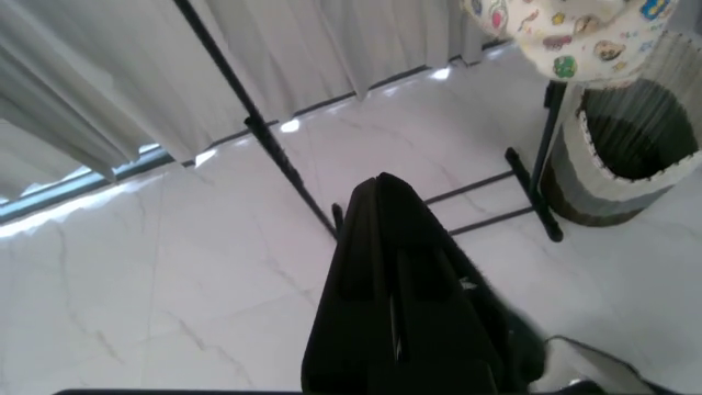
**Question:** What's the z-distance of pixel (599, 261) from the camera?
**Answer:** 112.6 cm, roughly.

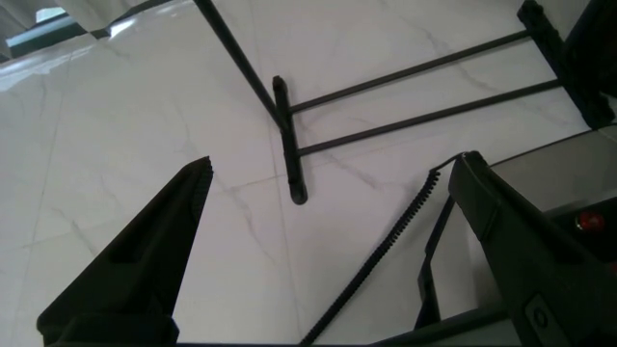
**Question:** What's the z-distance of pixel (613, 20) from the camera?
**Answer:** 64.2 cm, roughly.

